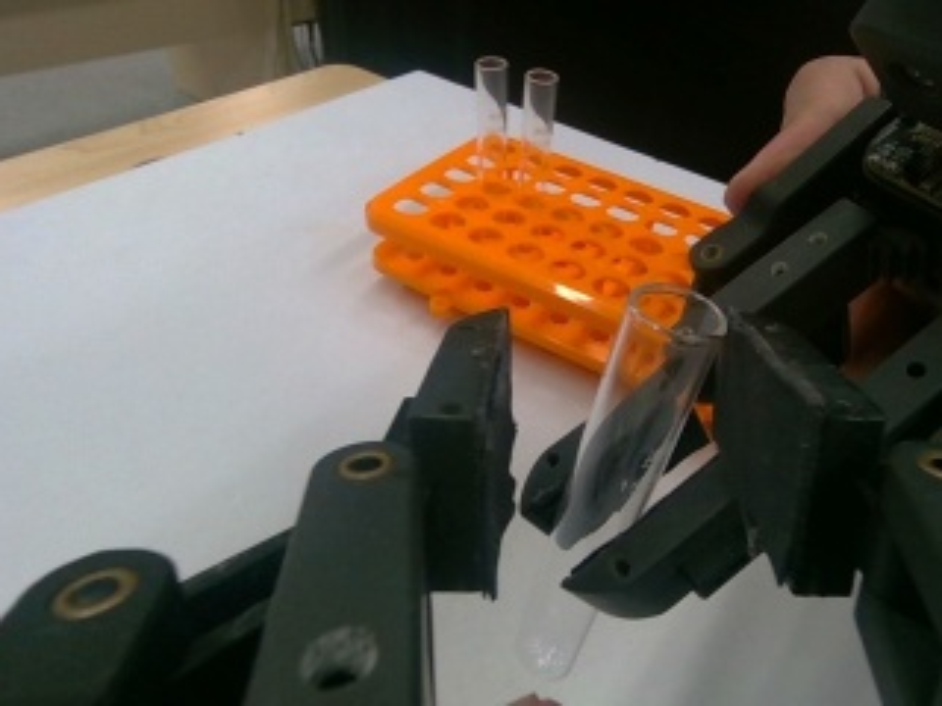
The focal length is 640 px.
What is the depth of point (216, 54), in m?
1.675
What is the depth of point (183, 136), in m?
0.483
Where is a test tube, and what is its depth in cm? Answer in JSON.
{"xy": [669, 345], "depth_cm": 9.6}
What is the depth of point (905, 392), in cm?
10.4
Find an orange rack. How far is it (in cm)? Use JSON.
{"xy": [543, 248], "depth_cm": 30.8}
